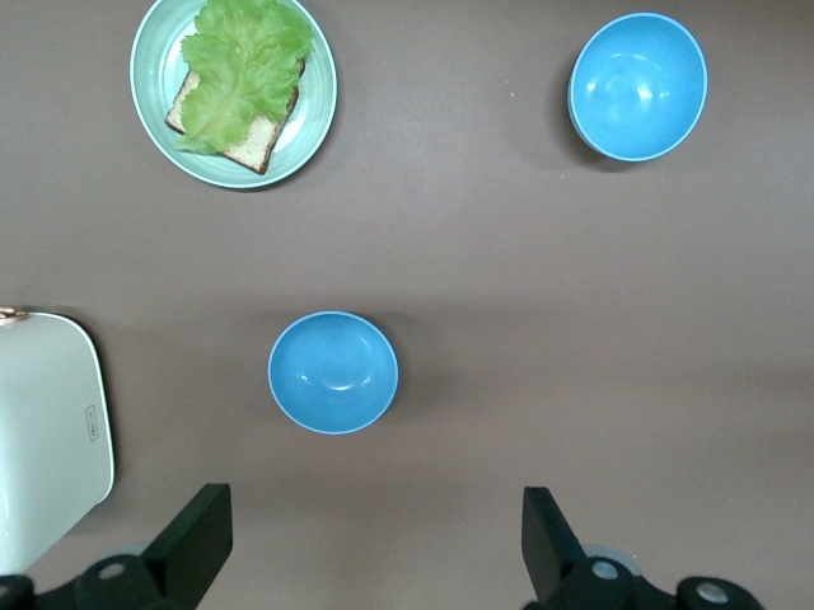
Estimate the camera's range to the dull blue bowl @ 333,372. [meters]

The dull blue bowl @ 333,372 sits about 0.559 m away.

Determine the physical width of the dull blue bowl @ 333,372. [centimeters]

I'd estimate 13.6 cm.

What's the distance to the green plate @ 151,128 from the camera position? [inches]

That's 18.9 in.

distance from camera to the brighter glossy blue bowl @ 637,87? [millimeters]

Somewhere near 505 mm.

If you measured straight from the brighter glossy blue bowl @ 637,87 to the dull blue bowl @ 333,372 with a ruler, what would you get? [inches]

I'd say 17.5 in.

